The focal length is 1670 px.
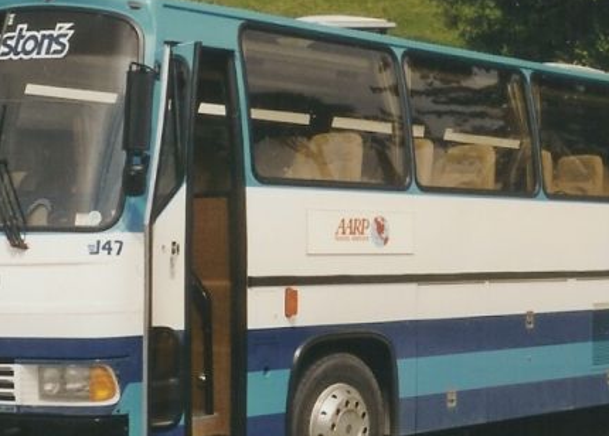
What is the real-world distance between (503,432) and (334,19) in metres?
5.23

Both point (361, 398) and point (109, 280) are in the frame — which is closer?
point (109, 280)

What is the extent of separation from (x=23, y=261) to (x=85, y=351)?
0.65 metres

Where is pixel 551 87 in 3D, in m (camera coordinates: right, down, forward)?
(2.00, -1.06, 13.43)

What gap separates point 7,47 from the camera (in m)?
10.2

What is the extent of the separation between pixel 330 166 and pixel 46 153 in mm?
2072

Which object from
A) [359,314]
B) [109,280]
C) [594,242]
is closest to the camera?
[109,280]

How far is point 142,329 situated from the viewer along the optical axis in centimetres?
948

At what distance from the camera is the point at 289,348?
10.4 metres

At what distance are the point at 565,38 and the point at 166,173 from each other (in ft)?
46.8

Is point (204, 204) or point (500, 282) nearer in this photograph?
point (204, 204)

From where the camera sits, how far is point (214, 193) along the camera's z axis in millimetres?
10278

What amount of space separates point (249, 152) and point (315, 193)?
66cm

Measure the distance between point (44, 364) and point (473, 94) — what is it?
14.6 ft

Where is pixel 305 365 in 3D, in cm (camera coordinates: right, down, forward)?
(1, 95, 1074)

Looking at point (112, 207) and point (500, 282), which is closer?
point (112, 207)

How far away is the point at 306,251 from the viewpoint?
10.6 meters

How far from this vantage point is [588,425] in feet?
52.5

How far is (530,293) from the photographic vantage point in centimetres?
1285

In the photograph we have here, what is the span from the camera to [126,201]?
31.1ft

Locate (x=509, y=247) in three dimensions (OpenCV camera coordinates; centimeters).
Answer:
(154, 22, 1256)

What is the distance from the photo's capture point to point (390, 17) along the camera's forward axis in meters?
29.3

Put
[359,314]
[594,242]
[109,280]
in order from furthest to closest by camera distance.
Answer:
[594,242] > [359,314] > [109,280]
